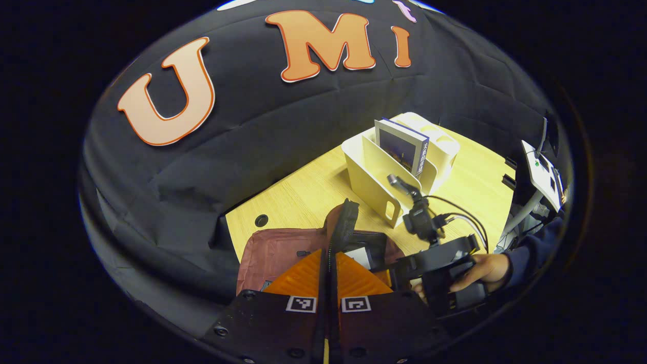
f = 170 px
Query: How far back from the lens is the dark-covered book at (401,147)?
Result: 15.3 inches
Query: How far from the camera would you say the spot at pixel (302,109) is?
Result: 18.3 inches
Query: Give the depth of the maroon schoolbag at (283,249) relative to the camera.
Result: 14.0 inches
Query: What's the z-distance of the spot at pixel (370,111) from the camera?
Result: 25.1 inches
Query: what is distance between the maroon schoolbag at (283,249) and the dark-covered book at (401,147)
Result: 16.4 inches
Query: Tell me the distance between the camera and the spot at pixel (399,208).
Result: 13.7 inches
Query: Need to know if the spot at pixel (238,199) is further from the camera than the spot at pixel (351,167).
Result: yes
